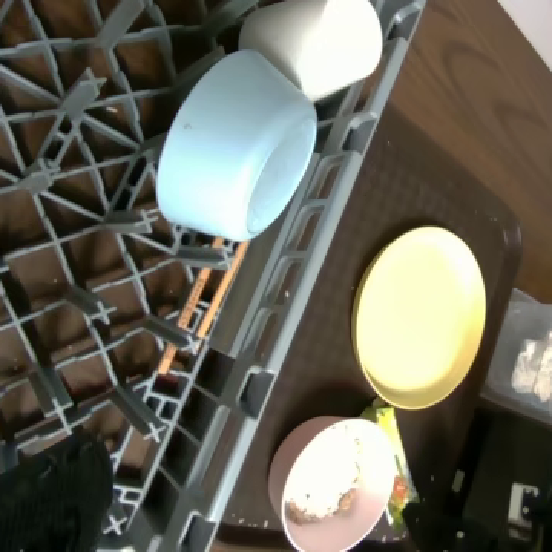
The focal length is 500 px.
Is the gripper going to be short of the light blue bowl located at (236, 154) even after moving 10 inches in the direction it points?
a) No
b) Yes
a) No
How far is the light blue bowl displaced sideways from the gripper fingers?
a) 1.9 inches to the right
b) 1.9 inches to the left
b) 1.9 inches to the left
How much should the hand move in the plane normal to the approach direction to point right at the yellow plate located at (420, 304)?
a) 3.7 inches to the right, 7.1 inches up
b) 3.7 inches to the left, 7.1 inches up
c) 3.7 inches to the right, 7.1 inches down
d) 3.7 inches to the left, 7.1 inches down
c) 3.7 inches to the right, 7.1 inches down
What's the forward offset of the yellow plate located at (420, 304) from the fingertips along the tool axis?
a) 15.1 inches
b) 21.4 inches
a) 15.1 inches
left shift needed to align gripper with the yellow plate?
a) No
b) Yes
a) No
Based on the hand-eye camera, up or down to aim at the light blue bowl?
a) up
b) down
a) up
